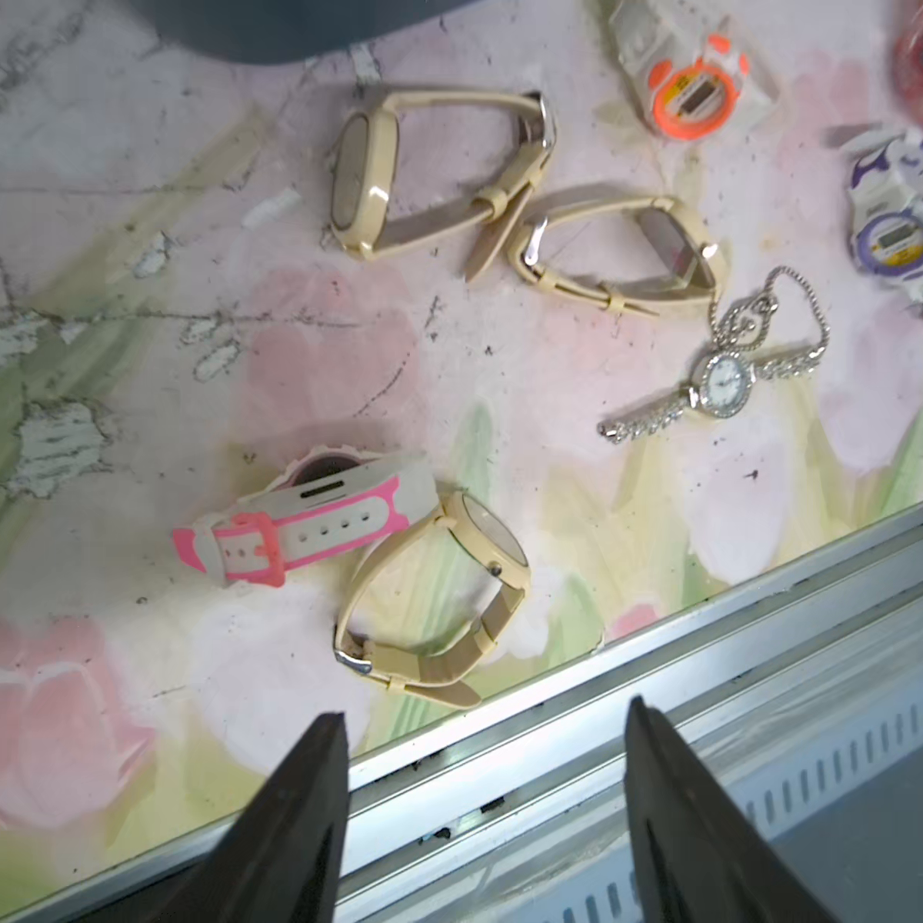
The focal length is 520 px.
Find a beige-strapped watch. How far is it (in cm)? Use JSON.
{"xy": [424, 674], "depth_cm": 18.0}
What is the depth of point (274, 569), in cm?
13.6
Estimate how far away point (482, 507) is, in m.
0.18
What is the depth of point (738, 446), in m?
0.23
